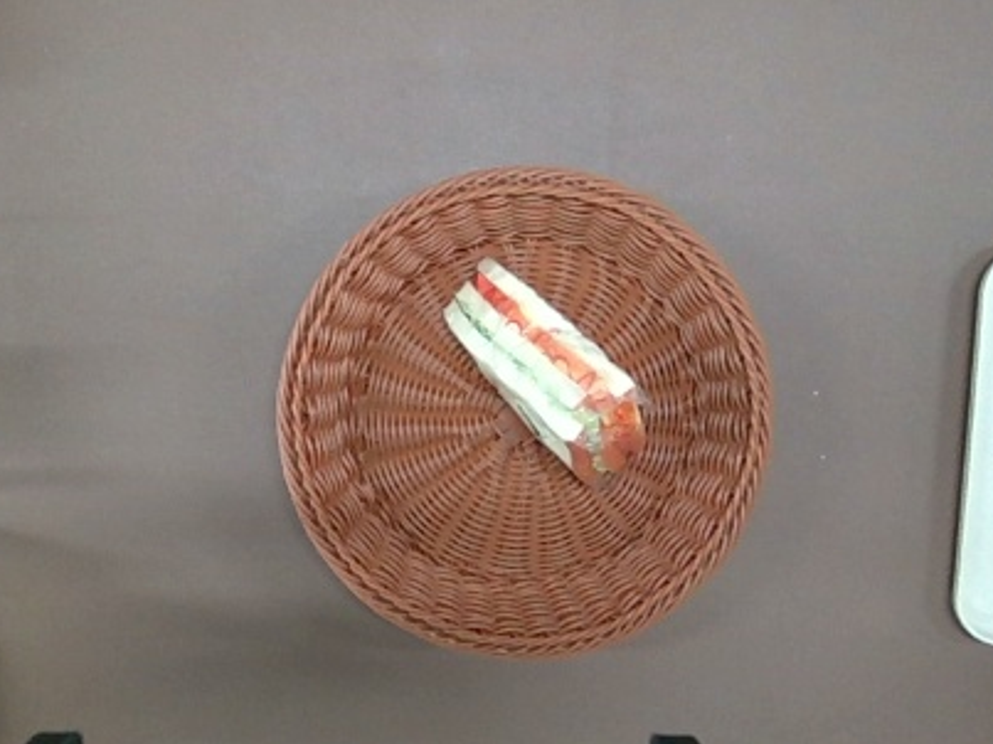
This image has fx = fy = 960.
From the image, the width of the basket located at x=429, y=498 is estimated at 29.2 cm.
